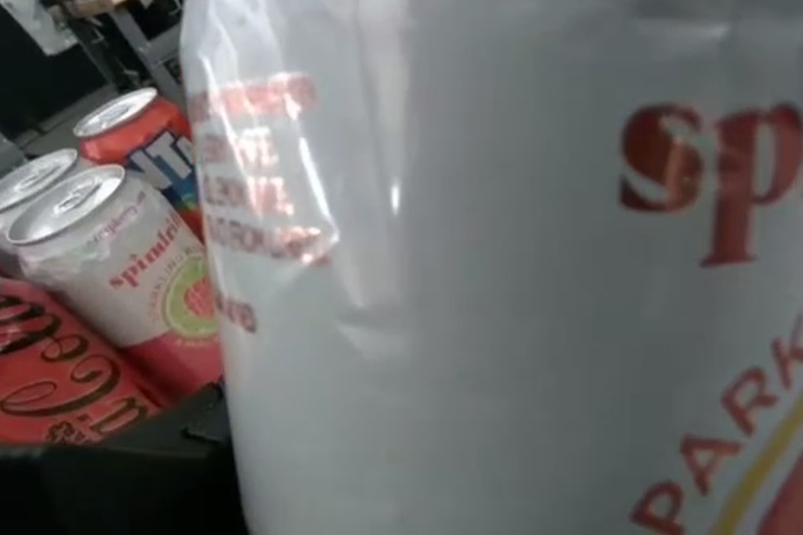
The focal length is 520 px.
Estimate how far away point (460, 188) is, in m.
0.05
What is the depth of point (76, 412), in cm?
19.7
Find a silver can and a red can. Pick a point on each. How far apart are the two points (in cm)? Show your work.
Silver can: at (109, 249), depth ≈ 22.0 cm
Red can: at (28, 382), depth ≈ 18.5 cm
Difference across the image ≈ 4.9 cm
Depth difference = 22.0 − 18.5 = 3.5 cm
Total distance = √(difference across the image² + depth difference²) = √(4.9² + 3.5²) = 6.0 cm
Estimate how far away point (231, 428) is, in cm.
6.2
